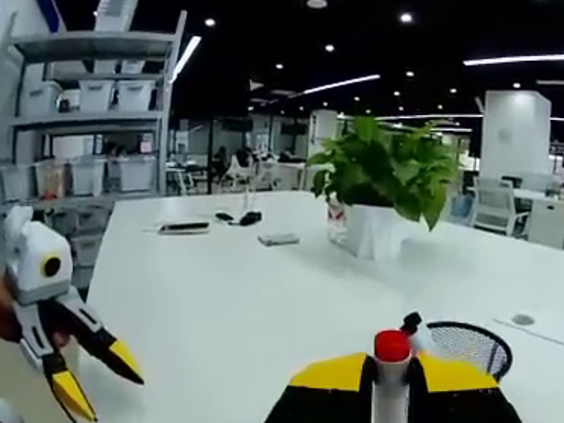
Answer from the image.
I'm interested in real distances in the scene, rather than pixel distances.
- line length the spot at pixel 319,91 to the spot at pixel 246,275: 536.3 cm
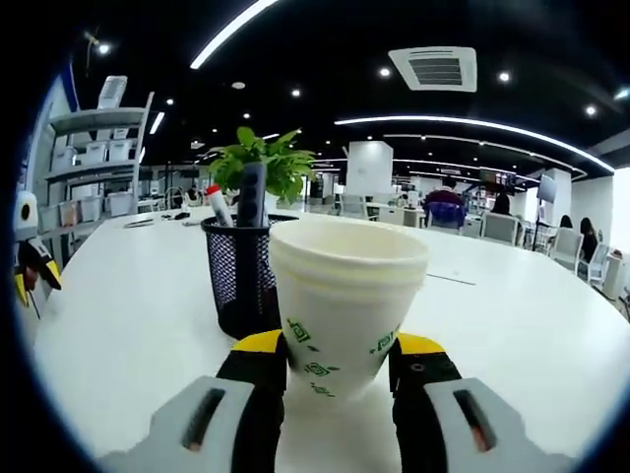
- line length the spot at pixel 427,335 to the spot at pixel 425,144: 579.2 cm
